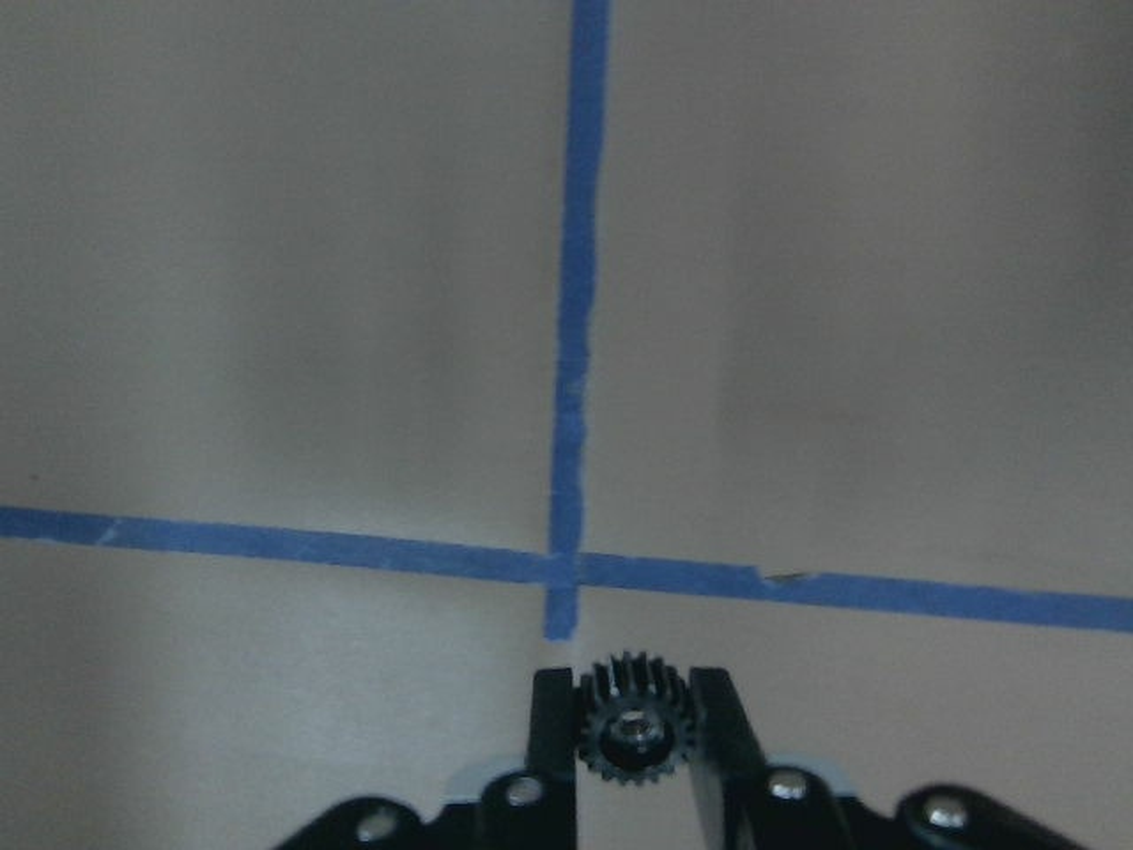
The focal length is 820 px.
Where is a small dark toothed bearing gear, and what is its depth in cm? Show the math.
Pixel: (639, 718)
Edges: (581, 718), (694, 718)
Size in the image = 694 - 581 = 113 px
True size ≈ 1.9 cm
Depth = focal length · true size / size in the image = 820 · 1.9 / 113 = 13.8 cm
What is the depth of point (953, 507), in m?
0.223
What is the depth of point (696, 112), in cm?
21.5
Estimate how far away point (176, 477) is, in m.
0.247
